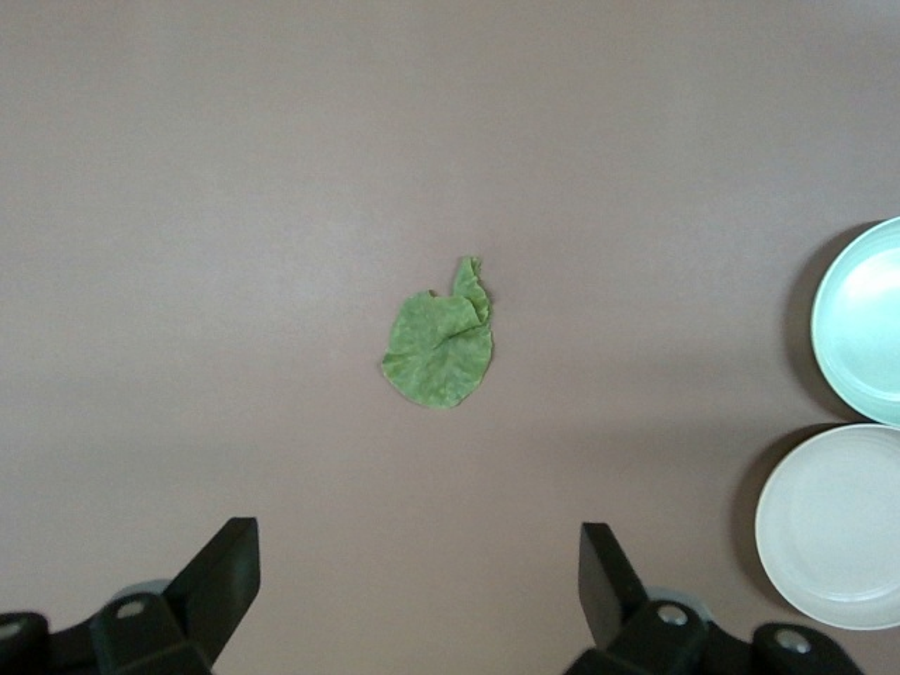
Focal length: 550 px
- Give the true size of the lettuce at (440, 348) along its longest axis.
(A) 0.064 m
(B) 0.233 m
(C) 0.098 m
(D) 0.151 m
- (D)
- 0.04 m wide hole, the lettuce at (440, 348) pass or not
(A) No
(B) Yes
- (A)
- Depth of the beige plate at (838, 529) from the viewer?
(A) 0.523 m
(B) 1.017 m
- (A)
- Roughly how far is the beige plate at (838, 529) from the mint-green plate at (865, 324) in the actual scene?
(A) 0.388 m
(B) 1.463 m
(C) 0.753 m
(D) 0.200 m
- (D)
